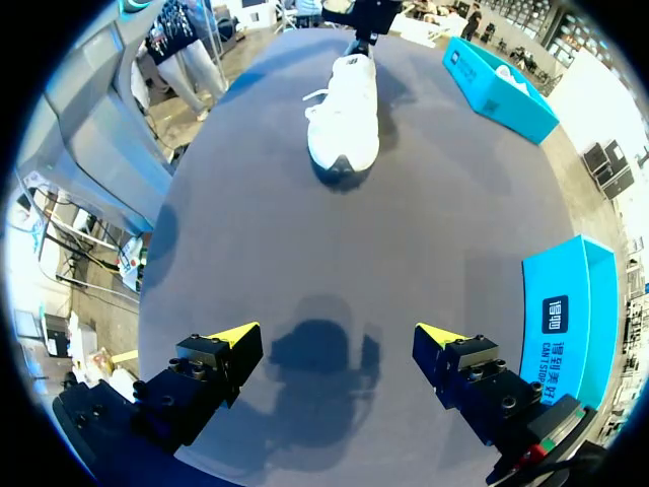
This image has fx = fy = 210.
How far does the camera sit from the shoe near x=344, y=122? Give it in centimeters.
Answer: 24.1 centimeters
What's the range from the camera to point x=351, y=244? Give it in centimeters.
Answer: 27.1 centimeters
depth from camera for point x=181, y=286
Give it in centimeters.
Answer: 23.9 centimeters
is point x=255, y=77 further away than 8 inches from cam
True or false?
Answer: true
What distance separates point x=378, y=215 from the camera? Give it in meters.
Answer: 0.284 meters
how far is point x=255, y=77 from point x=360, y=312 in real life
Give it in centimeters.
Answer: 59.5 centimeters
